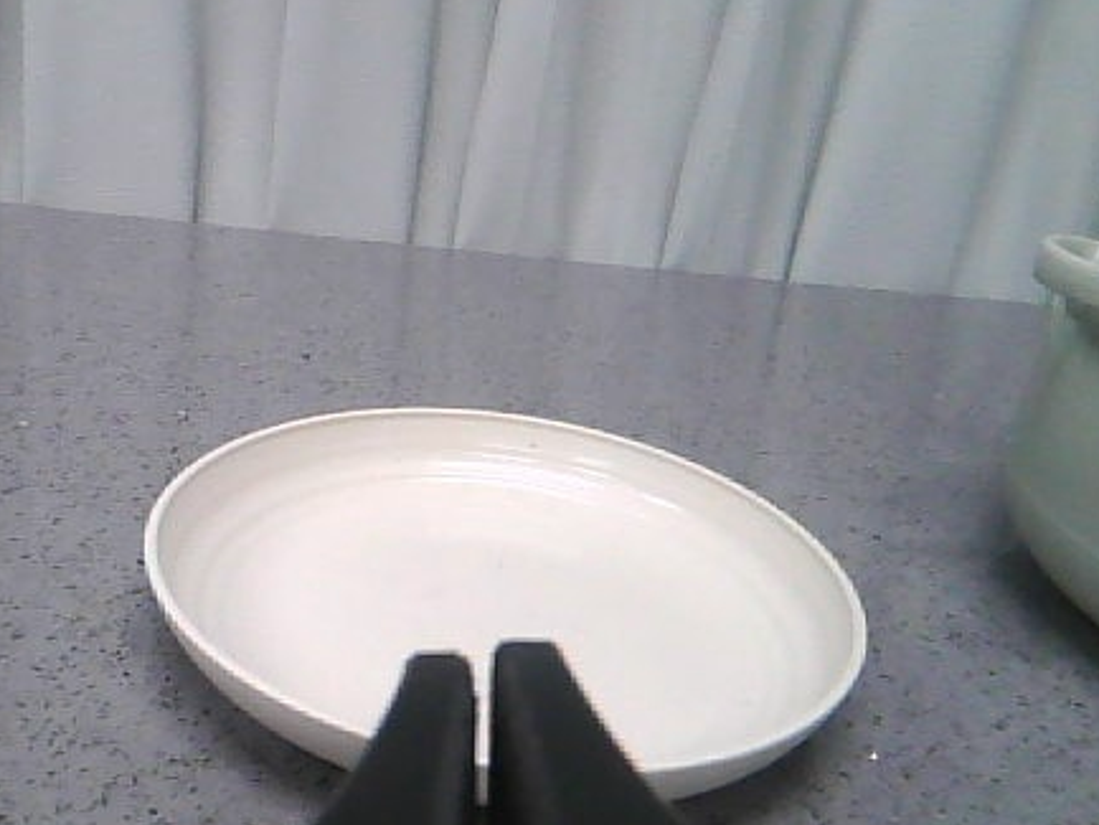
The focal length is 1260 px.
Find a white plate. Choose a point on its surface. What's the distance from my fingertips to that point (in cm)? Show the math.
Where the fingertips would meet: at (482, 729), depth ≈ 12.0 cm
White plate: at (326, 549), depth ≈ 37.9 cm
Ahead = object depth - fingertip depth = 37.9 - 12.0 = 25.9 cm
Right of the fingertips ≈ -4.7 cm
Down from the fingertips ≈ 1.1 cm
Distance = sqrt(ahead^2 + right^2 + down^2) = sqrt(25.9^2 + (-4.7)^2 + 1.1^2) = 26.3 cm
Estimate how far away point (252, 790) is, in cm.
29.0
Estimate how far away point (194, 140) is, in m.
0.75
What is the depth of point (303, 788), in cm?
29.3
